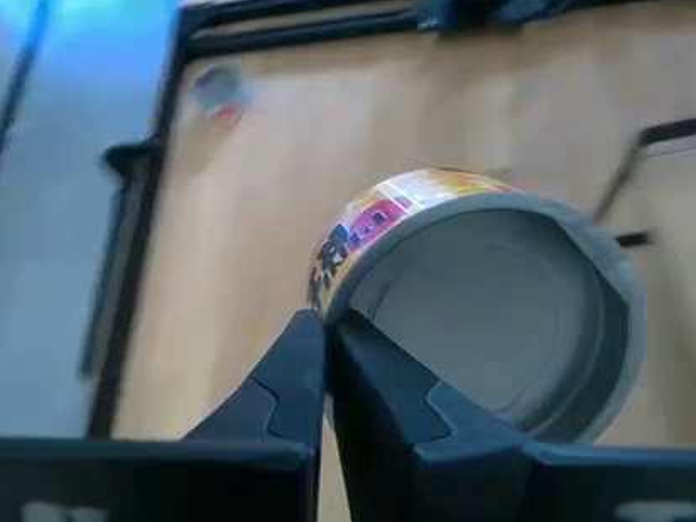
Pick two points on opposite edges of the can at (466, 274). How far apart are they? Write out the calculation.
Real span ≈ 6.9 cm
Endpoints: (347, 208), (638, 370)
Span in the image = √((638 - 347)² + (370 - 208)²) = 333 px
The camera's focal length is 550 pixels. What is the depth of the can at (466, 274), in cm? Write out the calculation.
Depth = focal length · real span / span in the image = 550 · 6.9 / 333 = 11.4 cm
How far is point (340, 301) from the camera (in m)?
0.100
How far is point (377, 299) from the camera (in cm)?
11.7
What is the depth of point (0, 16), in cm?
244.7
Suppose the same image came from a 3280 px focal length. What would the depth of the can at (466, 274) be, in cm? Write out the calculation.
Depth = focal length · real span / span in the image = 3280 · 6.9 / 333 = 68.0 cm
